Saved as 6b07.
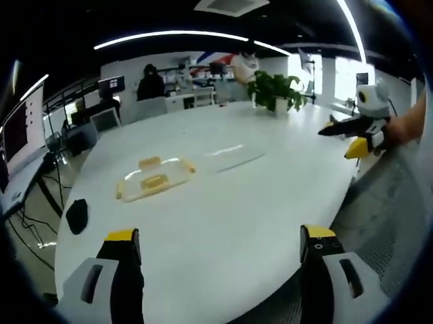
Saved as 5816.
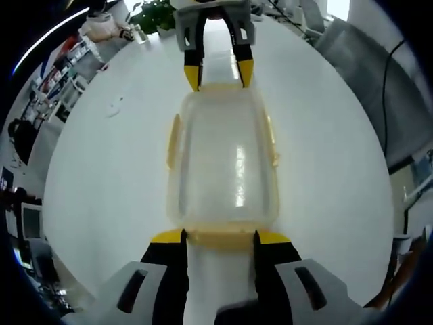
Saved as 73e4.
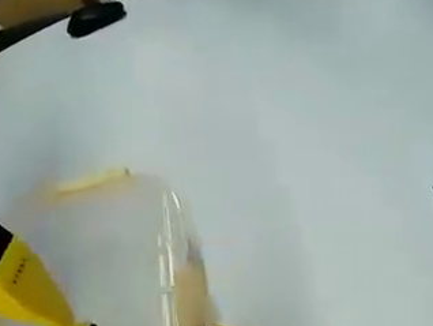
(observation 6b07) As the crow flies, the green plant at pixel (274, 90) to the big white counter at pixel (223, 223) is 753 mm.
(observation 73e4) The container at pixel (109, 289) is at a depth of 174 mm.
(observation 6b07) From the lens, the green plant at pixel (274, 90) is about 691 mm away.
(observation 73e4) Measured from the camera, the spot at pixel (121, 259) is 190 mm away.
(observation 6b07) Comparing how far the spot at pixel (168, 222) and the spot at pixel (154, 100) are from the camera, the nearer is the spot at pixel (168, 222).
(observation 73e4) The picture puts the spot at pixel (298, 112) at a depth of 263 mm.
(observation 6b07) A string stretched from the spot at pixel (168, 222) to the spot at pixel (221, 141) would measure 332 mm.
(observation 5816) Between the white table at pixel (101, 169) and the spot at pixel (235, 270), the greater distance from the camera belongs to the white table at pixel (101, 169).
